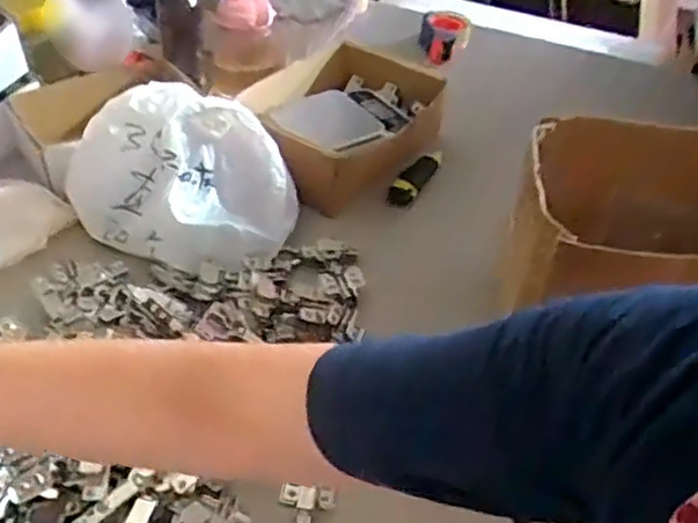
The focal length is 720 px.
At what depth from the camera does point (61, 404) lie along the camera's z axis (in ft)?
1.350

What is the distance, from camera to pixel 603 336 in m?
0.296

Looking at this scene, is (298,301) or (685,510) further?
(298,301)

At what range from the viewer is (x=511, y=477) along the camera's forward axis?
0.341m

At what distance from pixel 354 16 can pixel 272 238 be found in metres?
0.907

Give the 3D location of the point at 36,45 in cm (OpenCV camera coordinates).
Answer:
(-55.0, -38.0, 125.9)

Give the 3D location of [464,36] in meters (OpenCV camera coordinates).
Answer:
(0.240, -0.468, 1.487)

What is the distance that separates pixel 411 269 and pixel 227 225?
322mm

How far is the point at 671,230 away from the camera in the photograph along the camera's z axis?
0.865 metres

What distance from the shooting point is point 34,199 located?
96.8cm

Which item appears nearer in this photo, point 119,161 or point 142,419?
point 142,419

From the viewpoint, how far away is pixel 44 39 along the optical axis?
4.162ft

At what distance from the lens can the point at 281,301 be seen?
835 millimetres

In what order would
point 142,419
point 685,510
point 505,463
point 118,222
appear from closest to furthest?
point 685,510 < point 505,463 < point 142,419 < point 118,222

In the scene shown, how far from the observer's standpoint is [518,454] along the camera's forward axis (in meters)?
0.333

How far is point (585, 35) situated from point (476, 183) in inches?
31.22

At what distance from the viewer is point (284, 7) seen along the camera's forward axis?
1.510 m

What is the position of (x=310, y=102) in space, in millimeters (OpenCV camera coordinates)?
(-59, -244, 1099)

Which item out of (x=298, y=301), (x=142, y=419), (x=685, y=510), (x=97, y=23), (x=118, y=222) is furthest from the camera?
(x=97, y=23)

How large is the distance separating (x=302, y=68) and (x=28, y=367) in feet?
2.728

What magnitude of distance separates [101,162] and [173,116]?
0.369ft

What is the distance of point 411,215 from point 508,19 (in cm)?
79.7

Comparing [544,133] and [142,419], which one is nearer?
[142,419]
